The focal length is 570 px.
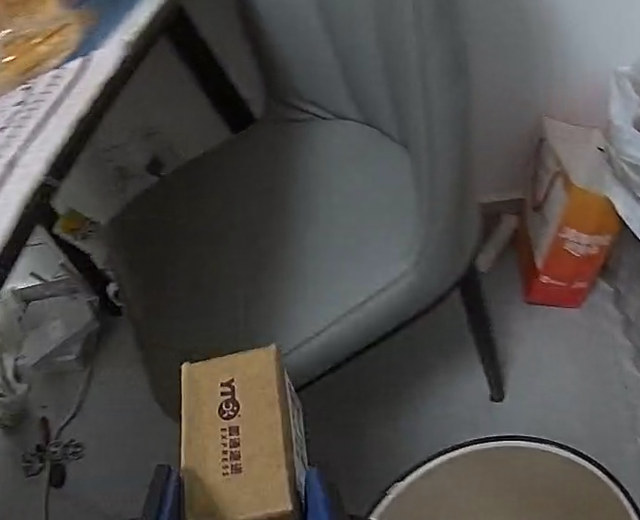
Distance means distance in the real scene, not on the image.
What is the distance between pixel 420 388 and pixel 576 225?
384 millimetres

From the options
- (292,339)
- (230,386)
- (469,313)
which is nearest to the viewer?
(230,386)

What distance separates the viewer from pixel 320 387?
1.016m

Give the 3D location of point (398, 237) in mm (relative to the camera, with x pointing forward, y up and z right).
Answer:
(589, 24, 82)

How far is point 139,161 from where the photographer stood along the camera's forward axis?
3.455 ft

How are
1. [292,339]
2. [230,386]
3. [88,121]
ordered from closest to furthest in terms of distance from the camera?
[230,386]
[88,121]
[292,339]

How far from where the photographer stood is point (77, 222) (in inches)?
40.43

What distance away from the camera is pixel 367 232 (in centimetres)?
60.8

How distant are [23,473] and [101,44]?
1.039 metres

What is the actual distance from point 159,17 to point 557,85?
2.300 ft

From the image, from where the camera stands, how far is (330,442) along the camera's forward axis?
3.056 feet

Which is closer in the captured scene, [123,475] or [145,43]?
[145,43]

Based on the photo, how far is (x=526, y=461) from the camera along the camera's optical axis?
0.424 metres

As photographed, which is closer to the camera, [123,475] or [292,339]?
[292,339]

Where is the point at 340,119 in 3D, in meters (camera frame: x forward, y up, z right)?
(0.792, 0.201, 0.032)

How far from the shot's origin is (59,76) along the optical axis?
39.8 cm

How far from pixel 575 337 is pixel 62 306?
3.871 ft

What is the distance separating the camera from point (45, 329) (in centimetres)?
129.1

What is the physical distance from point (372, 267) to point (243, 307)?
14.1 cm

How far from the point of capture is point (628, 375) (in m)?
0.851

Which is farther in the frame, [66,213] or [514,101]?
[66,213]

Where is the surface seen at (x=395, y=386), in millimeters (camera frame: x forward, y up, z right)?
(974, -218, 136)

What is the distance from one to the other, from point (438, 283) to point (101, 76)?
0.378 metres
